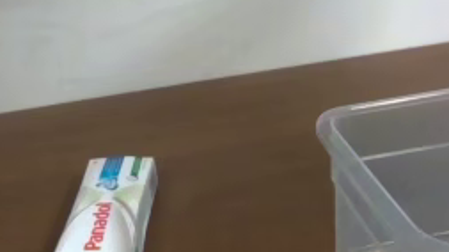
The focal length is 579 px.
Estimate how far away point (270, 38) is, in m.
0.61
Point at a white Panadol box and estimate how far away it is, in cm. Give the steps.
Position in the image: (108, 219)
Opposite edges: (69, 213), (146, 228)
Apparent size = √((146 − 69)² + (228 − 213)²) = 78 px
True size ≈ 5.2 cm
Depth = focal length × true size / apparent size = 579 × 5.2 / 78 = 38.6 cm
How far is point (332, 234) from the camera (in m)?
0.38
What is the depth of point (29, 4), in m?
0.57
